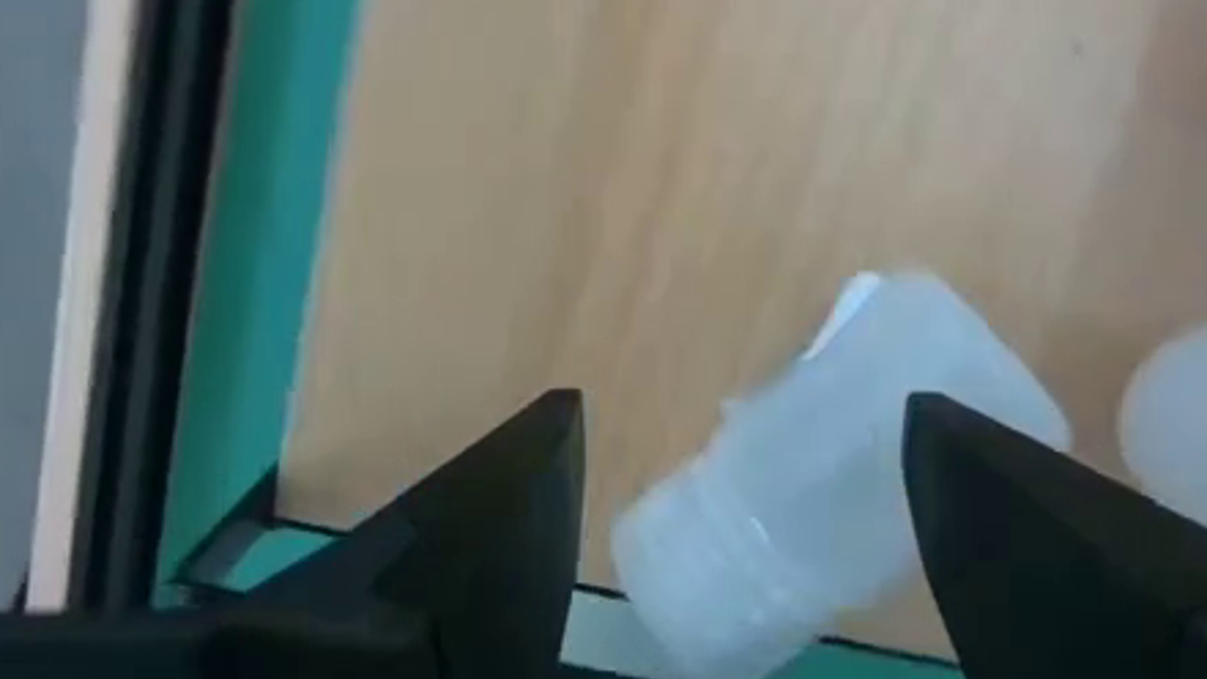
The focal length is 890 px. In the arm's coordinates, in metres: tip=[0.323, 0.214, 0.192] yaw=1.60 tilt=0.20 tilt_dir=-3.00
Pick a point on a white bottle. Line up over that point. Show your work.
White bottle: at (825, 485)
Going straight down, the gripper lands at: (735, 355)
Offset right in the picture ≈ 0.013 m
Offset up in the picture ≈ -0.018 m
Picture right, in the arm's axes = (cos(yaw), sin(yaw)) = (cos(1.60), sin(1.60)) = (-0.029, 1.000)
Picture up, in the arm's axes = (-sin(yaw), cos(yaw)) = (-1.000, -0.029)
Move = offset right × picture right + offset up × picture up = 0.013 × (-0.029, 1.000) + (-0.018) × (-1.000, -0.029) = (0.018, 0.014) m
Goal = tip + move = (0.323, 0.214) + (0.018, 0.014) = (0.341, 0.228) m
Length of the move = √(0.018² + 0.014²) = 0.023 m
Lined up before the move (within 0.02 m)? 0.023 ≥ 0.02, so no
